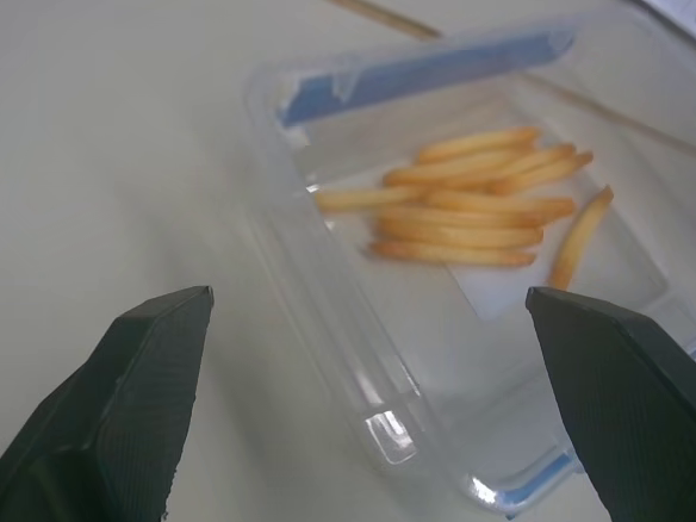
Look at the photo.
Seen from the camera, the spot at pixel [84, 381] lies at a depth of 6 cm.
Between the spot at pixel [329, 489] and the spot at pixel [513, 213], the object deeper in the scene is the spot at pixel [513, 213].
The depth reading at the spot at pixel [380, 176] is 20 cm.
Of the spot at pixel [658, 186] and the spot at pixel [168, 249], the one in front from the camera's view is the spot at pixel [168, 249].
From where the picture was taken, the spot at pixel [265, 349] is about 16 cm away.
